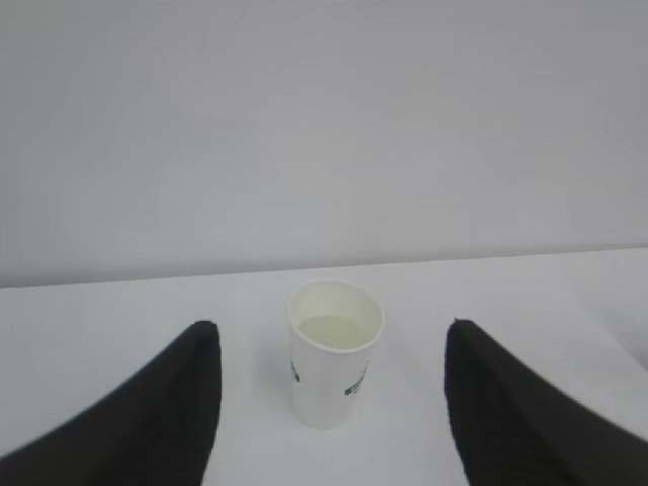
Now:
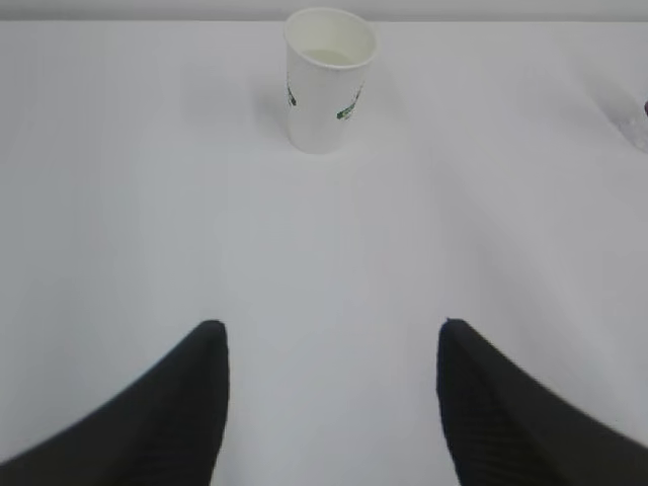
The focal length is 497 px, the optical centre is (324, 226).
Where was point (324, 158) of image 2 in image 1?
[333, 435]
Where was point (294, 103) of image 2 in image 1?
[298, 380]
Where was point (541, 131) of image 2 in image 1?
[570, 384]
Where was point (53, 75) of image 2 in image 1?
[48, 349]
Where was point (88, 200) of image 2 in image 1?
out of view
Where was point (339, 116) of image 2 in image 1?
[347, 393]
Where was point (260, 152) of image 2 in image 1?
[261, 431]
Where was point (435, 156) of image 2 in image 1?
hidden
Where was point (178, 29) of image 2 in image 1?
[184, 288]
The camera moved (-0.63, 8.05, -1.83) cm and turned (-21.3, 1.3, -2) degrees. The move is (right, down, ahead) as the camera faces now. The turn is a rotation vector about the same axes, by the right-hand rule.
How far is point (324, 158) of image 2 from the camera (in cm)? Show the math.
Match in image 1: (333, 435)
Lens distortion: small
Without the rotation = (333, 435) rotated by (21.3, -1.3, 2) degrees = (318, 239)
Disparity in y = 239 - 158 = 81 px
Pixels from centre = 239 - 226 = 13 px
Depth = (focal length * move down - pixels from centre * move ahead) / disparity = (497 * 8.05 - 13 * (-1.83)) / 81 = (4000.85 - (-23.79)) / 81 = 4024.64 / 81 = 49.7 cm
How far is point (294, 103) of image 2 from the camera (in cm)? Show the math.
Match in image 1: (298, 380)
Lens distortion: small
Without the rotation = (298, 380) rotated by (21.3, -1.3, 2) degrees = (286, 189)
Disparity in y = 189 - 103 = 86 px
Pixels from centre = 189 - 226 = -37 px
Depth = (focal length * move down - pixels from centre * move ahead) / disparity = (497 * 8.05 - (-37) * (-1.83)) / 86 = (4000.85 - 67.71) / 86 = 3933.14 / 86 = 45.7 cm
